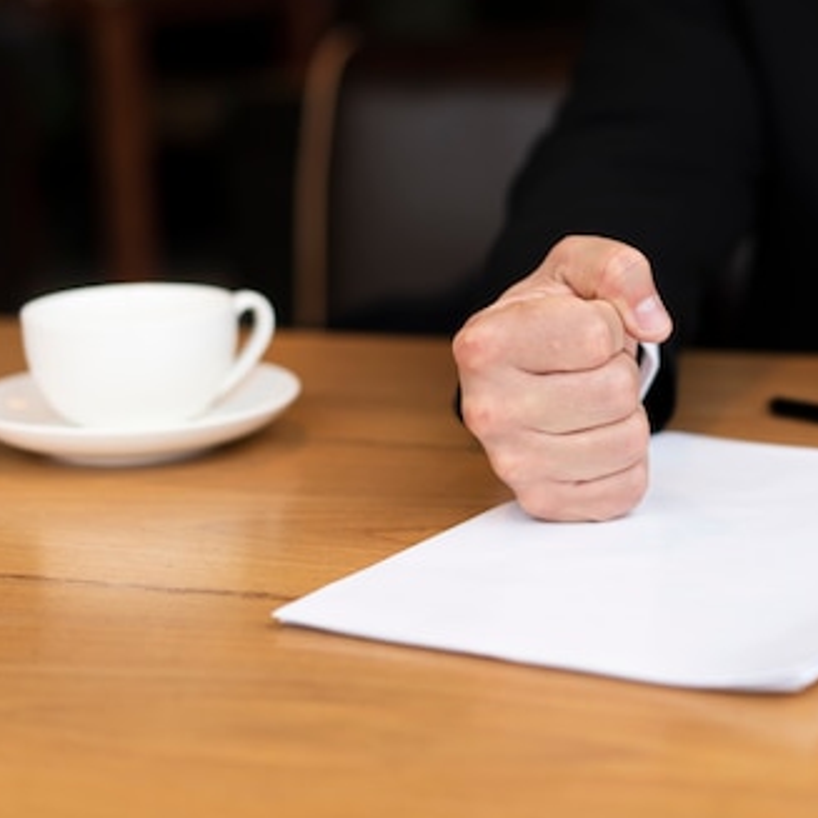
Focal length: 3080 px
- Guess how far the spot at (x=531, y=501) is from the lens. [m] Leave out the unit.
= 1.32
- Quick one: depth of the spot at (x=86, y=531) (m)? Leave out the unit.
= 1.34
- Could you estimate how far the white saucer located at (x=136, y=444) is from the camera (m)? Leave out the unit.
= 1.42
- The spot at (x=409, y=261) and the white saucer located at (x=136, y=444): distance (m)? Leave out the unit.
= 0.68
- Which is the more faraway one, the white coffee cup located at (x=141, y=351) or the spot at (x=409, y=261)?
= spot at (x=409, y=261)
